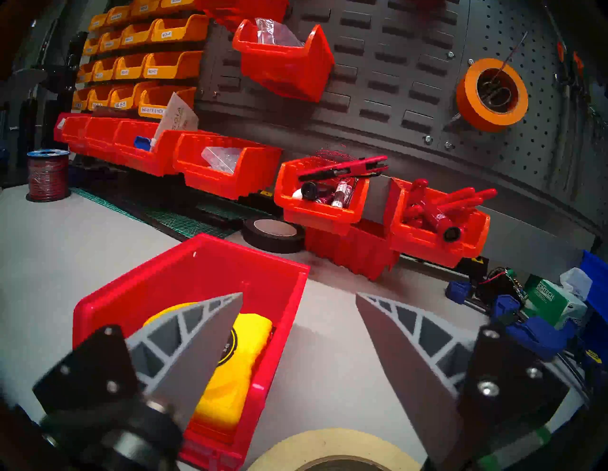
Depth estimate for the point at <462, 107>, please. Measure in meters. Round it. 0.32 meters
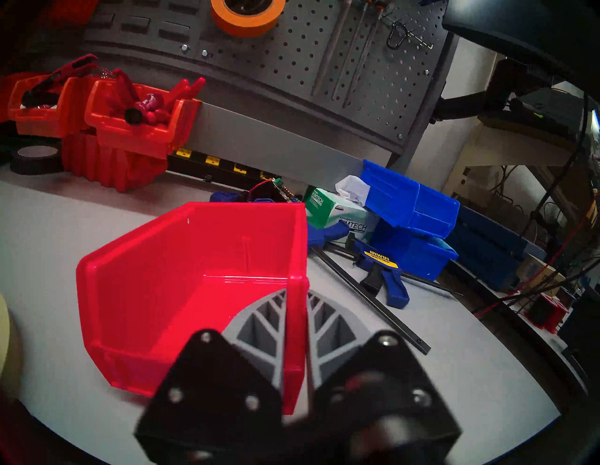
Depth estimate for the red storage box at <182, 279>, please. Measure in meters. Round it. 0.18 meters
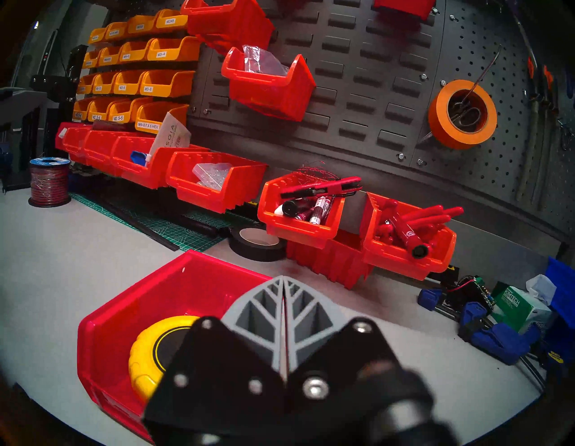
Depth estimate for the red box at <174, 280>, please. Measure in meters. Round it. 0.19 meters
